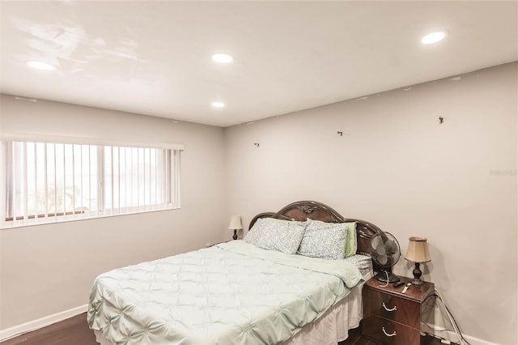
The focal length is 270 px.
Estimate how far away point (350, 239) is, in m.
2.945
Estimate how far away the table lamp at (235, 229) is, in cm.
431.6
